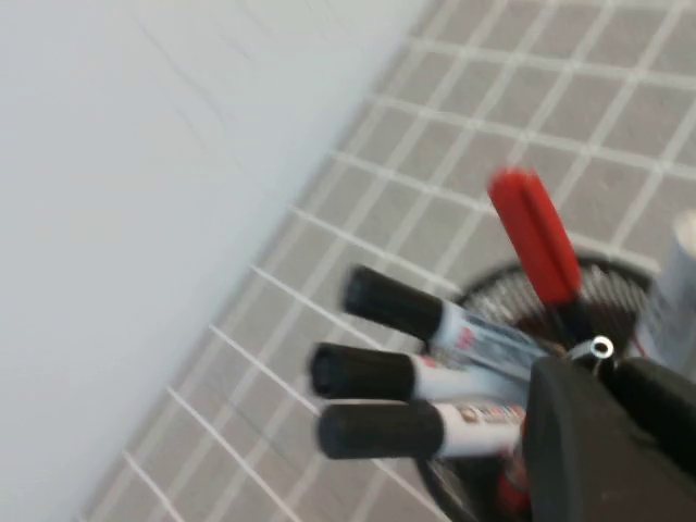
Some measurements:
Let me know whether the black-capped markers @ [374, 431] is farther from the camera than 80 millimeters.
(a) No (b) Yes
(b)

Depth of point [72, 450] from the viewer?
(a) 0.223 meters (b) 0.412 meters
(b)

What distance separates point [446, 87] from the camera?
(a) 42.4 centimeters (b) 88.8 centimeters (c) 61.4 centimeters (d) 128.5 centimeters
(a)

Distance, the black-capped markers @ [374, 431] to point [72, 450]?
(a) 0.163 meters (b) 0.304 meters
(b)

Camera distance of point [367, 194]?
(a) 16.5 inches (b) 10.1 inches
(a)

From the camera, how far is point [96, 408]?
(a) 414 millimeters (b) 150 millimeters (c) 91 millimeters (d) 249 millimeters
(a)

